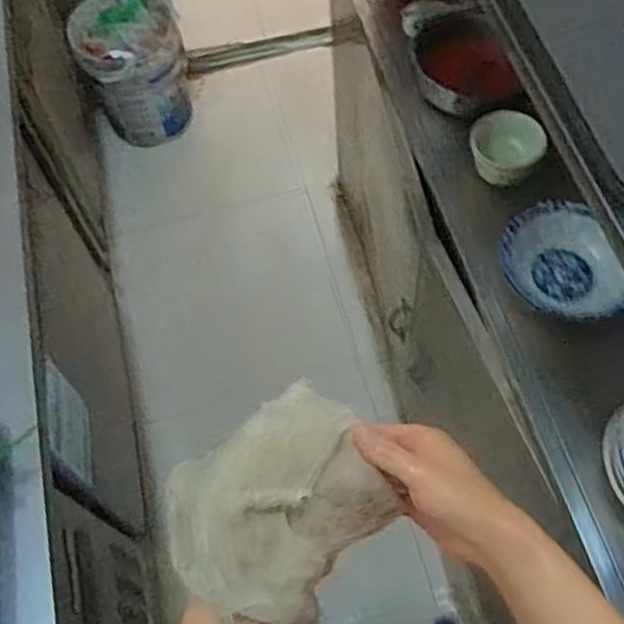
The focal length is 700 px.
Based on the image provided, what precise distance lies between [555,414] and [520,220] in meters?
0.29

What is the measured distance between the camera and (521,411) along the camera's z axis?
3.032 ft

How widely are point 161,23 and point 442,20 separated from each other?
0.96 metres

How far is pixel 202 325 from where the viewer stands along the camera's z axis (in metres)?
1.80

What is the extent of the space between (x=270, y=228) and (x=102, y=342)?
0.69 m

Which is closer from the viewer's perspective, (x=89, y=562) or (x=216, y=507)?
(x=216, y=507)

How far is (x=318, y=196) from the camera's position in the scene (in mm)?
1969

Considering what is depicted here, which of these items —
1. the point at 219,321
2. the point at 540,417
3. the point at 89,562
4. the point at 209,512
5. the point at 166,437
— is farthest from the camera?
the point at 219,321

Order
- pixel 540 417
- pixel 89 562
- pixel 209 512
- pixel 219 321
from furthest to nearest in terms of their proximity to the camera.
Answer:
pixel 219 321, pixel 89 562, pixel 540 417, pixel 209 512

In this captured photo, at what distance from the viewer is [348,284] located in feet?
6.00

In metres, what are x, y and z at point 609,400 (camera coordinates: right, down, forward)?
(0.388, 0.116, 0.877)

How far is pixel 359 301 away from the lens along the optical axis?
70.95 inches

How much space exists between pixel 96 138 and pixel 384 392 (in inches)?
41.80

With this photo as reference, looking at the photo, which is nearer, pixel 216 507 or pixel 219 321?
pixel 216 507

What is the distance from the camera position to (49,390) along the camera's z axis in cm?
102.6

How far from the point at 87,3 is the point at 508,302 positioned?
4.848 feet

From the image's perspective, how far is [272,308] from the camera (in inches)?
72.20

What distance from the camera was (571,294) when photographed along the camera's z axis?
0.98 m

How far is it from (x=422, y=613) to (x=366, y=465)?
3.680 feet

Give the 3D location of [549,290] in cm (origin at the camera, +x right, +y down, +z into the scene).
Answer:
(34.3, -2.8, 98.6)

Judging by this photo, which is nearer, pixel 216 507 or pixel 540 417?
pixel 216 507

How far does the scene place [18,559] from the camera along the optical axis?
31.77 inches

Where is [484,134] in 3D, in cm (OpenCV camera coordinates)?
(26.4, -26.6, 106.4)
